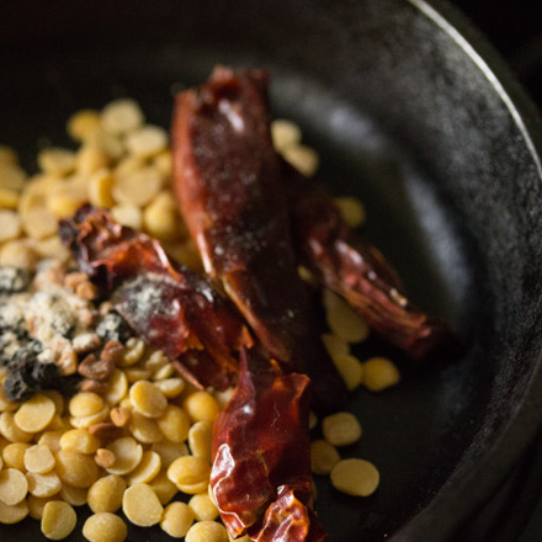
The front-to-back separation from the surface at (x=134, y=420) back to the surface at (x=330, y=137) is 34 mm.
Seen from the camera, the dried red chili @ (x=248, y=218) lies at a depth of 167 mm.
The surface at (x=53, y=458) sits 156 mm from the camera.
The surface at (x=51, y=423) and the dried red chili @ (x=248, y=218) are 39 mm apart.
